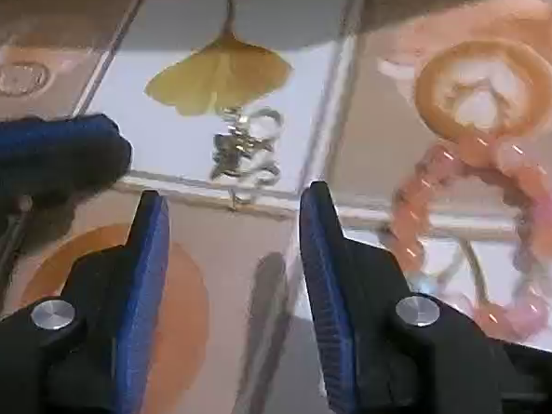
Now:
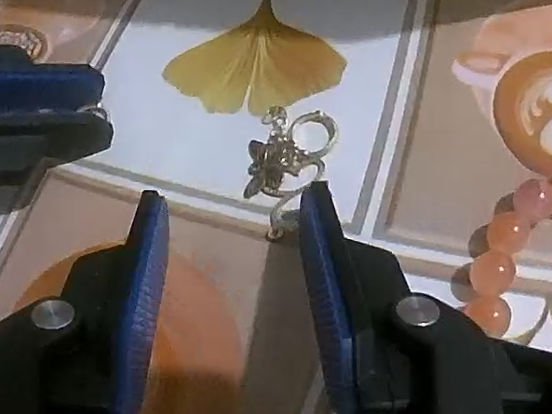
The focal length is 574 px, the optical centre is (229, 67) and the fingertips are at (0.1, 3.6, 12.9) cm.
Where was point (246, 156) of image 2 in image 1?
[211, 147]
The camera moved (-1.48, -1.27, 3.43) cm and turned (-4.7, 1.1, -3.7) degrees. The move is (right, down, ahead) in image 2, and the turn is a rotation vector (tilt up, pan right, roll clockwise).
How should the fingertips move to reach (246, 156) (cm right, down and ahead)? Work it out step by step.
Match in image 1: (211, 147)
Lens distortion: small
Without the rotation = (211, 147) rotated by (4.7, -1.1, 3.7) degrees = (197, 98)
Shift in y = 98 - 156 = -58 px
Pixels from centre = 98 - 67 = 31 px
Depth = (focal length · move down - pixels from centre · move ahead) / shift = (574 · (-1.27) - 31 · 3.43) / (-58) = (-728.98 - 106.33) / (-58) = -835.31 / (-58) = 14.4 cm
Right of the camera = (x - centre x) · depth / focal length = (246 - 229) · 14.4 / 574 = 0.4 cm
Down from the camera = (y - centre y) · depth / focal length = (156 - 67) · 14.4 / 574 = 2.2 cm
From the fingertips = (right, down, depth) - fingertips = (0.4, 2.2, 14.4) - (0.1, 3.6, 12.9) = (0.3, -1.4, 1.5) cm
Between the fingers? no
